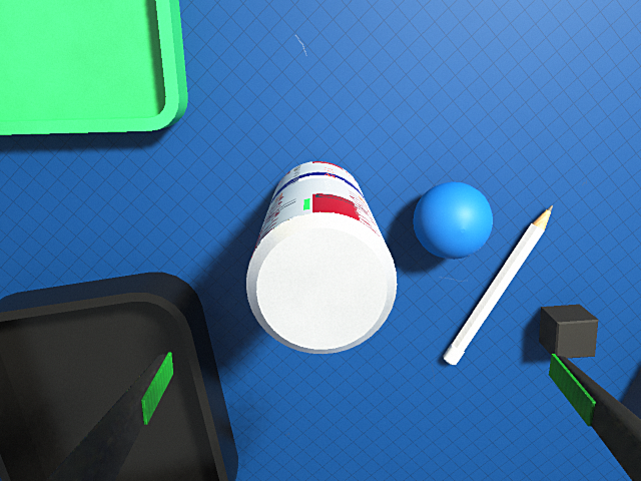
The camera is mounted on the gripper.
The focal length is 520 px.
which farther the tray located at (90, 66) vs the can located at (321, 264) ... the tray
which farther the ball located at (453, 220) vs the pencil located at (497, 288) ... the pencil
camera depth of the block located at (568, 331) ... 30.7 cm
